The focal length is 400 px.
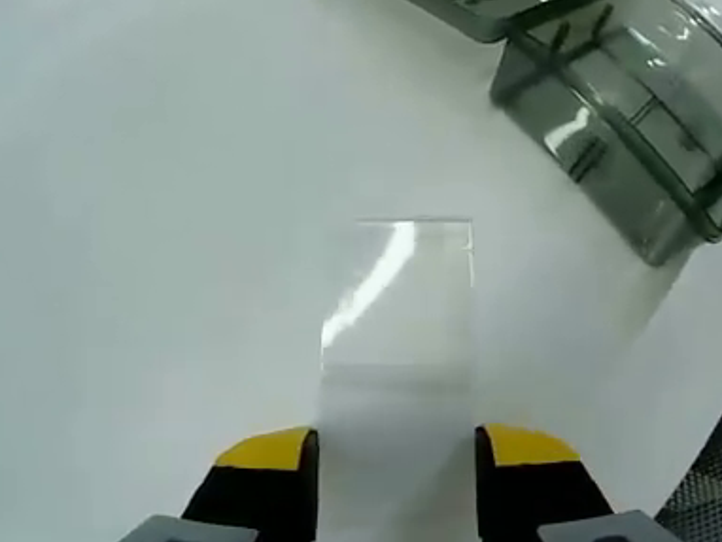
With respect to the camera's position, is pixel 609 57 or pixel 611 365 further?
pixel 609 57

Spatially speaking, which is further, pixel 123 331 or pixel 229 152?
pixel 229 152

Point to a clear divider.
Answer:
(401, 286)

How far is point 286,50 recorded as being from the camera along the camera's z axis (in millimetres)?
176

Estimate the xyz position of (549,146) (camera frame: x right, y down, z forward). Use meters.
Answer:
(0.081, -0.054, 0.154)

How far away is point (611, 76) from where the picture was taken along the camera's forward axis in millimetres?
172

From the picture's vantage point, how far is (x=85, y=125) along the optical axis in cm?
16.8

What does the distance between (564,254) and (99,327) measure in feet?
0.62

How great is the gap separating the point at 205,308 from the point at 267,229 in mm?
38

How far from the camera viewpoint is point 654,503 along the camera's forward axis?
111 millimetres

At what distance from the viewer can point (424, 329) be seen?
0.448ft

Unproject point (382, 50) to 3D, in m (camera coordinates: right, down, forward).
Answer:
(0.009, -0.109, 0.175)

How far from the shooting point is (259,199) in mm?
152

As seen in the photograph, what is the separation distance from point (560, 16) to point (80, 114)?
0.842 ft

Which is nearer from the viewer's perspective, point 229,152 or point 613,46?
point 229,152

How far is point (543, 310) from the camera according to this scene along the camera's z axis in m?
0.14

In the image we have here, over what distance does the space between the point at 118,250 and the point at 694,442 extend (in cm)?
26.4

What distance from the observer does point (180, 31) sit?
0.19m
